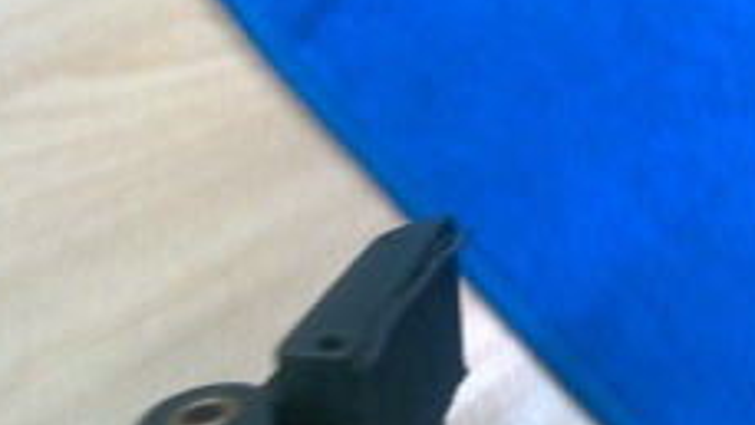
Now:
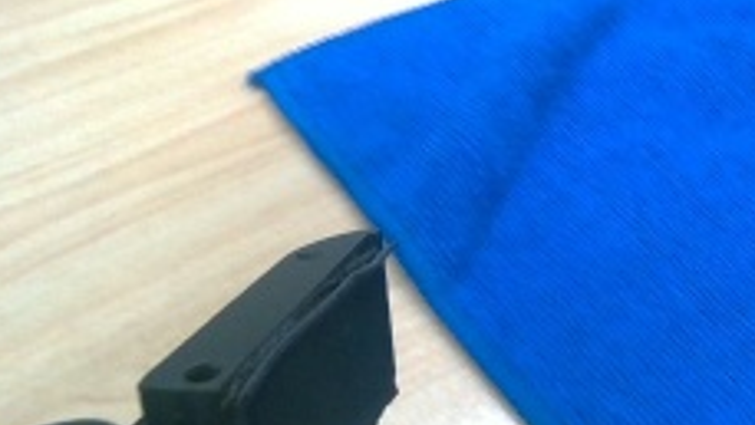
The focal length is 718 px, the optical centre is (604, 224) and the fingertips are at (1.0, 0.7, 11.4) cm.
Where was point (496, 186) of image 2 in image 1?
out of view
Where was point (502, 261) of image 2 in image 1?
[351, 28]
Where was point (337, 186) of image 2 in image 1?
out of view
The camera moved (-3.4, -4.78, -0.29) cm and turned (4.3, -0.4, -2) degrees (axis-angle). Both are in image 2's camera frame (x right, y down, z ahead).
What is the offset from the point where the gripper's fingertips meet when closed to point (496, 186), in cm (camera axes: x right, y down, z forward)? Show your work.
Match in image 1: out of view, so can't triangulate
Depth ≈ 19.7 cm
Right of the camera = (x - centre x) · depth / focal length = (496 - 604) · 19.7 / 718 = -3.0 cm
Down from the camera = (y - centre y) · depth / focal length = (186 - 224) · 19.7 / 718 = -1.0 cm
Offset = (right, down, depth) - fingertips = (-3.0, -1.0, 19.7) - (1.0, 0.7, 11.4) = (-4.0, -1.7, 8.3) cm
Between the fingers? no
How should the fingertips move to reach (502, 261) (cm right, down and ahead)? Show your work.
Match in image 1: (351, 28)
Lens distortion: small
With the camera's turn undone = (351, 28) rotated by (-4.3, 0.4, 2) degrees = (367, 77)
Disparity in y = 77 - 261 = -184 px
Pixels from centre = 77 - 224 = -147 px
Depth = (focal length · move down - pixels from centre · move ahead) / disparity = (718 · (-4.78) - (-147) · (-0.29)) / (-184) = (-3432.04 - 42.63) / (-184) = -3474.67 / (-184) = 18.9 cm
Right of the camera = (x - centre x) · depth / focal length = (502 - 604) · 18.9 / 718 = -2.7 cm
Down from the camera = (y - centre y) · depth / focal length = (261 - 224) · 18.9 / 718 = 1.0 cm
Offset = (right, down, depth) - fingertips = (-2.7, 1.0, 18.9) - (1.0, 0.7, 11.4) = (-3.7, 0.3, 7.5) cm
Between the fingers? no
